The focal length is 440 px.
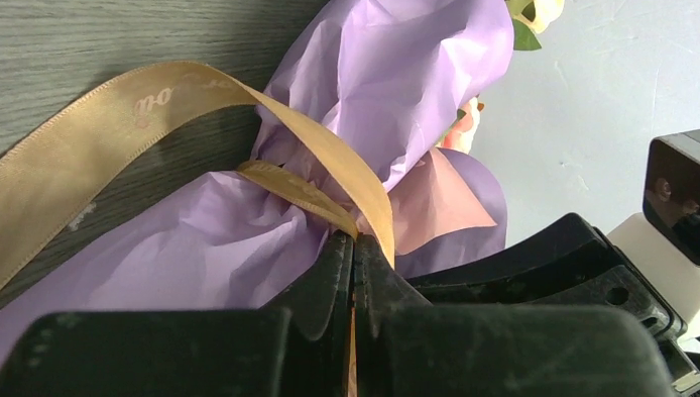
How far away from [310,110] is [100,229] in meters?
0.085

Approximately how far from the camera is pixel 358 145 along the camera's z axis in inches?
6.69

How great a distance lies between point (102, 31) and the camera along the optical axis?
141 millimetres

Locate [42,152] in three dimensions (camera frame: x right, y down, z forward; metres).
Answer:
(-0.089, -0.013, 0.126)

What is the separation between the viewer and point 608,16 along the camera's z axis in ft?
1.678

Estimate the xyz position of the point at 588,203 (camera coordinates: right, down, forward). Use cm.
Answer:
(33.2, 0.7, 59.6)

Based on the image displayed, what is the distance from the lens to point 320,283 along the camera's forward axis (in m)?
0.098

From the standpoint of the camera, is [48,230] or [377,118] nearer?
[48,230]

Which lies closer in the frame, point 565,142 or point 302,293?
point 302,293

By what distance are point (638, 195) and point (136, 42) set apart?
0.618 metres

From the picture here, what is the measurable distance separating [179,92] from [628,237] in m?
0.199

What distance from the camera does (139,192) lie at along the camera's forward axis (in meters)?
0.157

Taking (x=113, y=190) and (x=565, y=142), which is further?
(x=565, y=142)

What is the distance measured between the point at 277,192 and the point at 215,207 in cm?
2.2

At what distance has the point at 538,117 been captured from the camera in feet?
1.915

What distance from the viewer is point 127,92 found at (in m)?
0.145

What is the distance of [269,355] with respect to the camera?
1.31 inches
